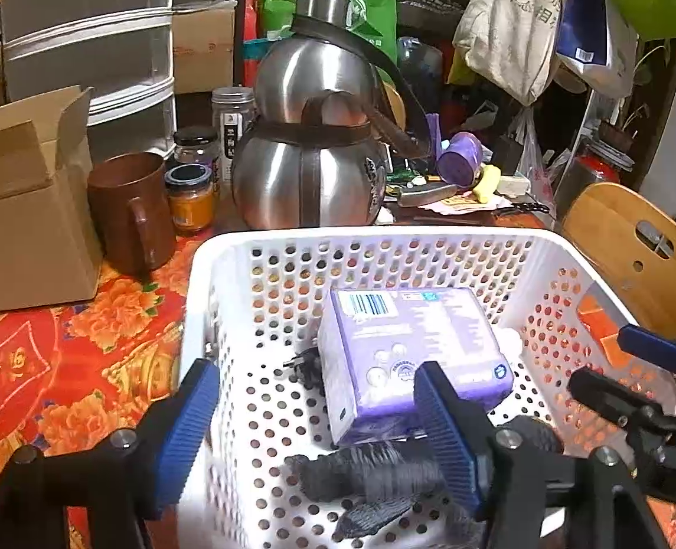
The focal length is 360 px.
**Question:** At what distance from the camera does the purple pack at pixel (408,346) appear (centimetres)? Answer in JSON.
**Answer:** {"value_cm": 22.2}

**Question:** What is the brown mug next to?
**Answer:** The brown mug is next to an open cardboard box.

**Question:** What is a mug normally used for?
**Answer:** A mug is normally used for drinking hot drinks such as tea or coffee.

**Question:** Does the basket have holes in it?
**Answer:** Yes, it does.

**Question:** Quick one: depth of the flowered tablecloth at pixel (78,358) (centimetres)? Answer in JSON.
**Answer:** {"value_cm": 26.2}

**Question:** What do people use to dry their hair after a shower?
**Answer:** A towel or hair dryer

**Question:** How far would I have to move to get from the spot at pixel (339,121) to the white basket at pixel (231,252) in a straight line (centimetres)? Answer in JSON.
**Answer:** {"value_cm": 15.7}

**Question:** In this image, which is closer: the spot at pixel (545,321) or the white basket at pixel (231,252)? Answer in JSON.
**Answer:** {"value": "white basket at pixel (231,252)"}

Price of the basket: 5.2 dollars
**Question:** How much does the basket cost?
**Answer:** 5.2 dollars

